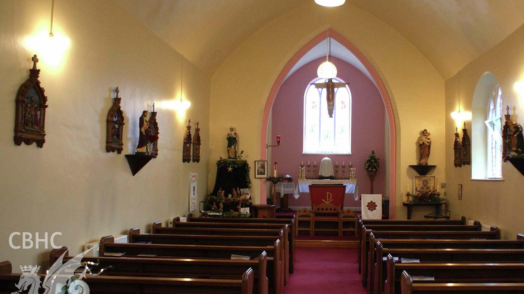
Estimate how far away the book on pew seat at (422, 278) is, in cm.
403.9
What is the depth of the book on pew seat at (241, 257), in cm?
481.2
